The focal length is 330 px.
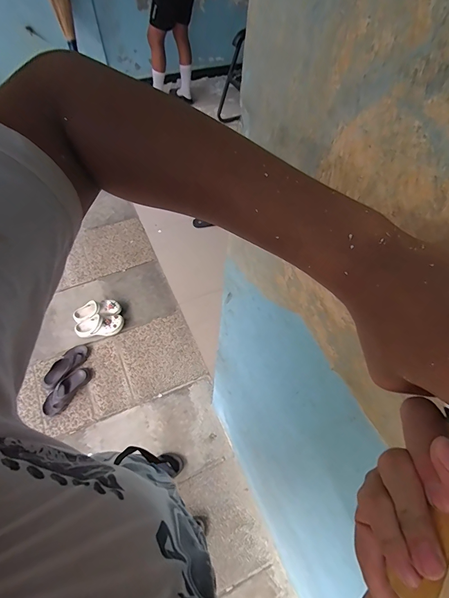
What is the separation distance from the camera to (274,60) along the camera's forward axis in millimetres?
313

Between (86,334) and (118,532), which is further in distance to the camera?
(86,334)

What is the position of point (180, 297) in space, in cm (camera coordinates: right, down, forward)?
(-28.7, -1.2, 212.3)

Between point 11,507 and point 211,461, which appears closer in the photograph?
point 11,507

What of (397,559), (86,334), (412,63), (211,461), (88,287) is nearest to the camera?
(397,559)

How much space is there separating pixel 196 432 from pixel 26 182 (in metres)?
1.55

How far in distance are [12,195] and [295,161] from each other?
0.844 feet

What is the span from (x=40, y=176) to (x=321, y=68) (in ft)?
0.76

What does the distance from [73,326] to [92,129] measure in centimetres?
179.4

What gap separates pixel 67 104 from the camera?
0.729 ft

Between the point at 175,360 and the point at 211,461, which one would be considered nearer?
the point at 211,461

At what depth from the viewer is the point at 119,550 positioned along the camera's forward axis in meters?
0.20

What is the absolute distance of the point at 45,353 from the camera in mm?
1775

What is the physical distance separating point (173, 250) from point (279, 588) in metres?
1.85

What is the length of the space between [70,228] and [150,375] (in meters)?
1.57

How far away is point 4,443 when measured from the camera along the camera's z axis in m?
0.20

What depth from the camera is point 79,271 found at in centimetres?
207.0

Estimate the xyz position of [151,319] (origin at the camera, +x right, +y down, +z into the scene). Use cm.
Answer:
(-42.5, 11.7, 190.0)

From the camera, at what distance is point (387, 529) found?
0.17 m

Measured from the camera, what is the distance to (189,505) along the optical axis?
143.1 cm

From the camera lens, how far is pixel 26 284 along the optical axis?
21.3 centimetres

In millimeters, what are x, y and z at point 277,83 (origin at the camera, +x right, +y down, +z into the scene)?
(52, -212, 322)

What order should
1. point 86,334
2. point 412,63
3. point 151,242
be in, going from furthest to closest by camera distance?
point 151,242 > point 86,334 > point 412,63
